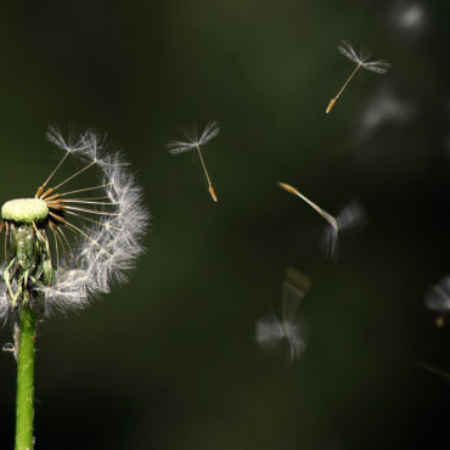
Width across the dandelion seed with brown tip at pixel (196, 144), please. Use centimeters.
approximately 0.9 cm
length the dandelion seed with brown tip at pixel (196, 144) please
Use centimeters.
approximately 1.5 cm
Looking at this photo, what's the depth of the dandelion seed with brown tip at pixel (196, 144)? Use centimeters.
approximately 10.0 cm
